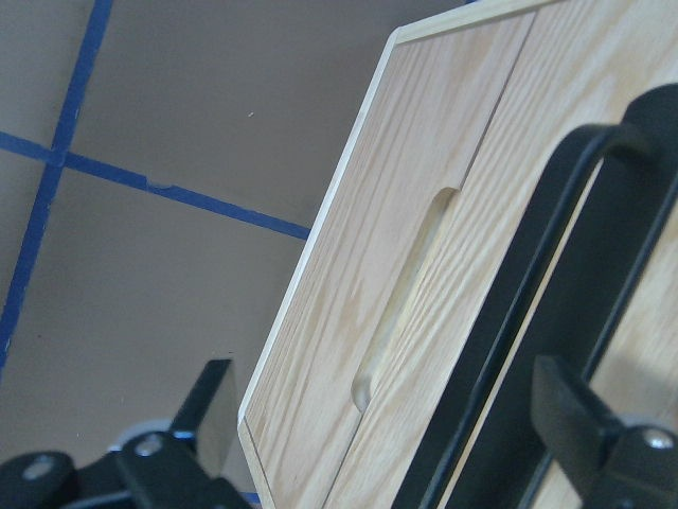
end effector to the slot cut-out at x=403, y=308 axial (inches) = 3.6
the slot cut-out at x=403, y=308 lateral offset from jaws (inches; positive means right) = 0.6
